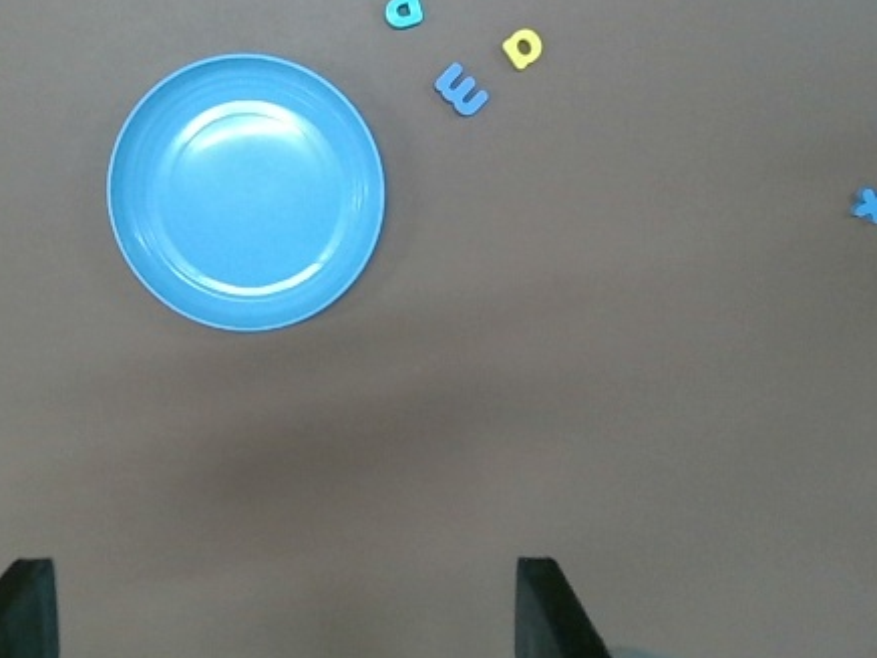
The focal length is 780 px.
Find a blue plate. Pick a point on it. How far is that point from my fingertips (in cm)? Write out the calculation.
Where the fingertips would meet: pixel (289, 575), depth ≈ 16.4 cm
Blue plate: pixel (244, 172), depth ≈ 57.3 cm
Forward = object depth − fingertip depth = 57.3 − 16.4 = 40.9 cm
Right of the fingertips ≈ -5.9 cm
Down from the fingertips ≈ -14.2 cm
Total distance = √(forward² + right² + down²) = √(40.9² + (-5.9)² + (-14.2)²) = 43.7 cm
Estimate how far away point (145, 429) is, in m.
0.610
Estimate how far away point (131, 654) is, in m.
0.642
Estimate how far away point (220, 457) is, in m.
0.615
